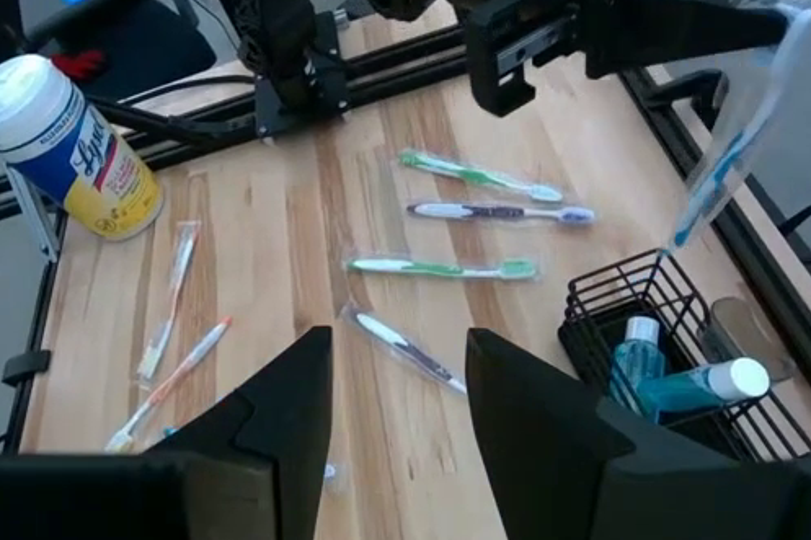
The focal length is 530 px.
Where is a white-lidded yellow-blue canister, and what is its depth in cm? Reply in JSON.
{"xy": [28, 115], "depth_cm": 52.1}
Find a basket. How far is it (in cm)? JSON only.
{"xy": [749, 429], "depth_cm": 38.8}
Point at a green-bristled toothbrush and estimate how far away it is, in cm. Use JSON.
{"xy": [514, 270], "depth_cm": 50.5}
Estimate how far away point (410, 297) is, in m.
0.525
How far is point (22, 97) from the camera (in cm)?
52.1
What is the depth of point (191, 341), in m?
0.570
